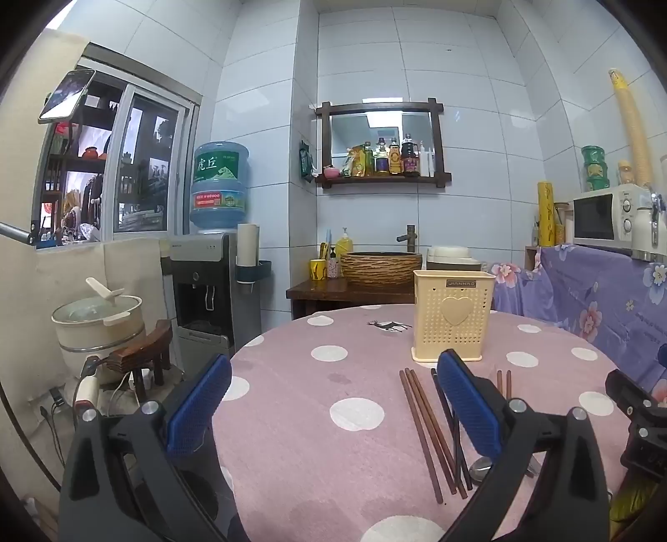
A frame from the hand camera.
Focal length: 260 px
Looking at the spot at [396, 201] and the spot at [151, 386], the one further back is the spot at [396, 201].
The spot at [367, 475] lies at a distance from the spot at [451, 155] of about 1545mm.
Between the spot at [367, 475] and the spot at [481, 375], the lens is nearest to the spot at [367, 475].
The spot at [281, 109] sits 1036mm from the camera.
